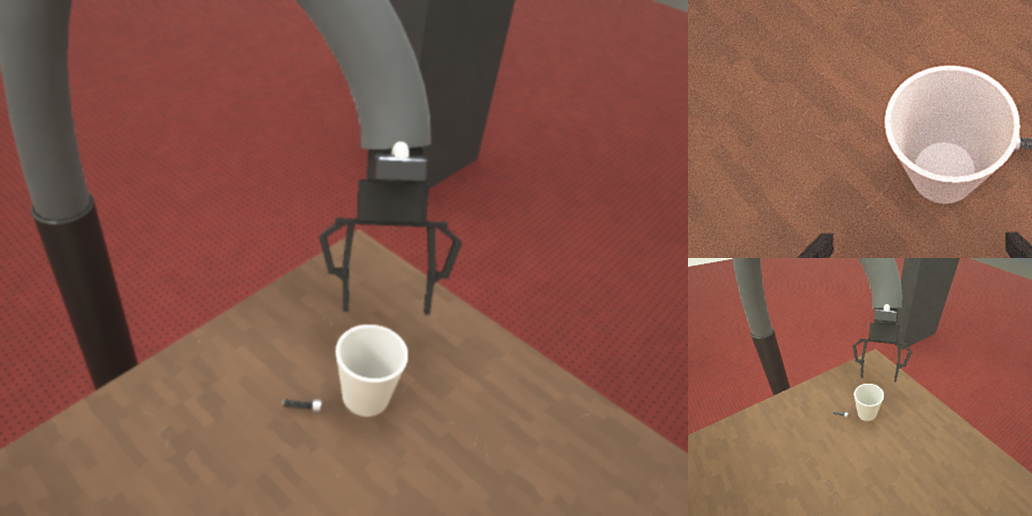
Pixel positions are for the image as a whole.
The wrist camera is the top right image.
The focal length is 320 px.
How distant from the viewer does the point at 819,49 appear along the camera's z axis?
34.3 centimetres

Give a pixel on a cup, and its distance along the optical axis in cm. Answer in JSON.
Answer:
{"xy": [951, 130], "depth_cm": 24.7}

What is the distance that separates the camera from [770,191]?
275 millimetres

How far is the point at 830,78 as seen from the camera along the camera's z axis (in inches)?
12.69

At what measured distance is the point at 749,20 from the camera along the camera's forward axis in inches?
14.90

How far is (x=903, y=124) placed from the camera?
0.215 metres

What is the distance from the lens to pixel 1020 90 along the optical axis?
10.93 inches
